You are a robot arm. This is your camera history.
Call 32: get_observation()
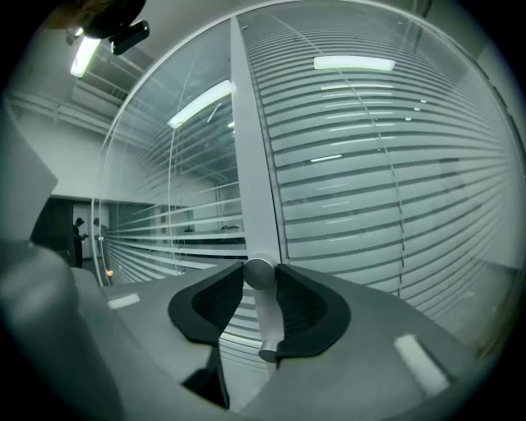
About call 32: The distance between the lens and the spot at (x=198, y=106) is 20.0cm.
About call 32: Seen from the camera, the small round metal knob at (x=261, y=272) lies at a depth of 10.2cm.
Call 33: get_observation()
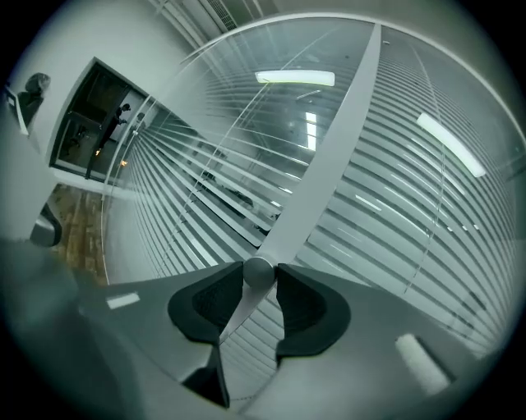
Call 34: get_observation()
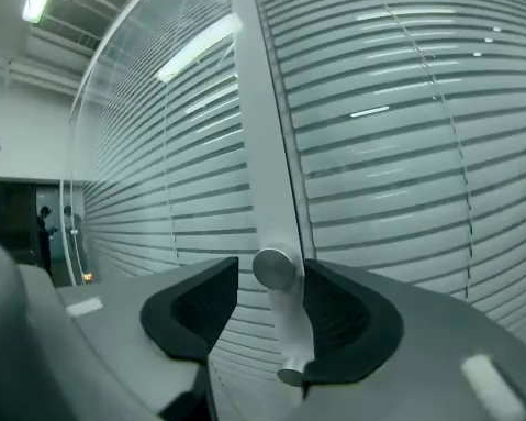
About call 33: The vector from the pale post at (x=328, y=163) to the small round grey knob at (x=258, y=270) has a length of 11.6cm.
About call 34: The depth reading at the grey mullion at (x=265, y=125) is 11.7cm.
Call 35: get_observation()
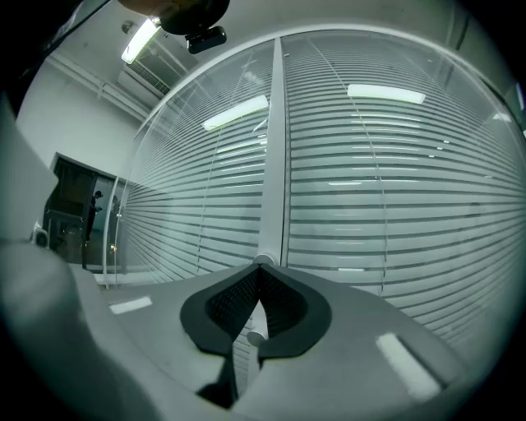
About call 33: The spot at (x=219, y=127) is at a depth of 21.6cm.
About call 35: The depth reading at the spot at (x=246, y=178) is 24.2cm.
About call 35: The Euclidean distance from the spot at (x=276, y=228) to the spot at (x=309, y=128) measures 20.3cm.
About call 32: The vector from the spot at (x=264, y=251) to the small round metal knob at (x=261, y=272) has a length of 2.0cm.
